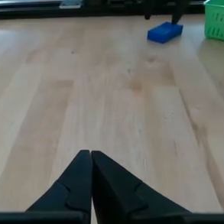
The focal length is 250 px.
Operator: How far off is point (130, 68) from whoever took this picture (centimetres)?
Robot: 38.4
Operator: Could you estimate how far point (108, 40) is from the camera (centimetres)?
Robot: 46.7
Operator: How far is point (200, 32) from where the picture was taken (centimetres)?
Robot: 49.4
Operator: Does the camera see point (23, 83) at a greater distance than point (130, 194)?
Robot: yes
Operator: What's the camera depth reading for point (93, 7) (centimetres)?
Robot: 56.8
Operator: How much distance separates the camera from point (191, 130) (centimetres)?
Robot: 28.0
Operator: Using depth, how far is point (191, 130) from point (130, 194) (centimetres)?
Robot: 22.5
